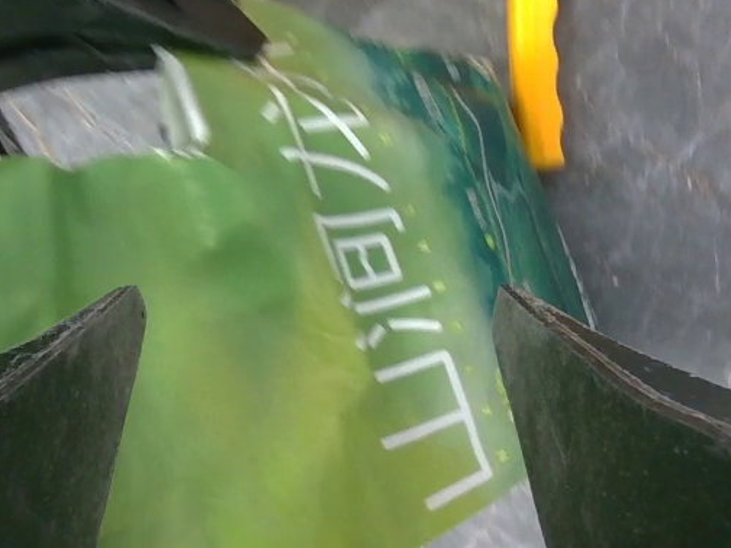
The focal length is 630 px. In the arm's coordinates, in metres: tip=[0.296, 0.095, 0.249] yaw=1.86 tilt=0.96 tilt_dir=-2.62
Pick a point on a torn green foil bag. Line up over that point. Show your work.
Torn green foil bag: at (316, 239)
Spot straight below the gripper: (364, 290)
Gap right in the picture ≈ -0.014 m
Gap up in the picture ≈ 0.016 m
Picture right, in the arm's axes = (cos(yaw), sin(yaw)) = (cos(1.86), sin(1.86)) = (-0.285, 0.958)
Picture up, in the arm's axes = (-sin(yaw), cos(yaw)) = (-0.958, -0.285)
Move = gap right * picture right + gap up * picture up = -0.014 * (-0.285, 0.958) + 0.016 * (-0.958, -0.285) = (-0.011, -0.018) m
Goal = tip + move = (0.296, 0.095) + (-0.011, -0.018) = (0.285, 0.077) m
Distance to move = sqrt((-0.011)^2 + (-0.018)^2) = 0.021 m
Lined up already (within 0.02 m)? 0.021 >= 0.02, so no
